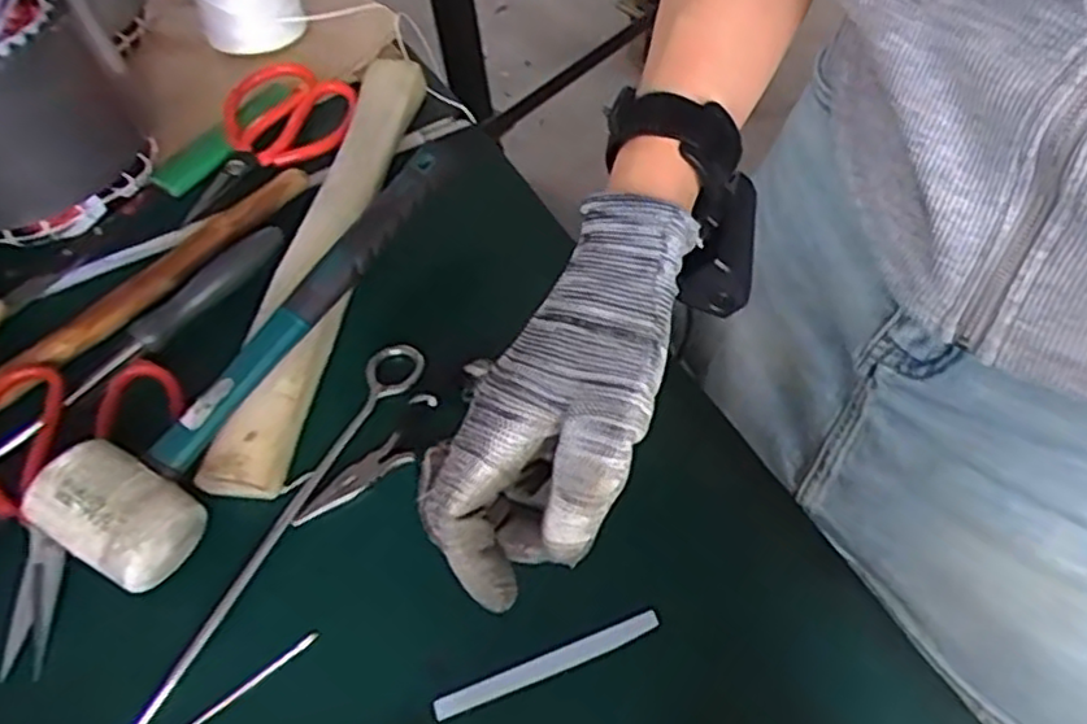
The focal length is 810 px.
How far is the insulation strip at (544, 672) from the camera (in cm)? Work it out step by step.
Edge pixels: (433, 713), (658, 619)
Real size ≈ 11.6 cm
Size in the image = sqrt((658 - 433)^2 + (713 - 619)^2) = 244 px
Depth = focal length * real size / size in the image = 810 * 11.6 / 244 = 38.5 cm
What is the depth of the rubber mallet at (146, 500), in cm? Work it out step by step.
Edge pixels: (25, 521), (451, 162)
Real size ≈ 31.8 cm
Size in the image = sqrt((451 - 25)^2 + (521 - 162)^2) = 557 px
Depth = focal length * real size / size in the image = 810 * 31.8 / 557 = 46.2 cm
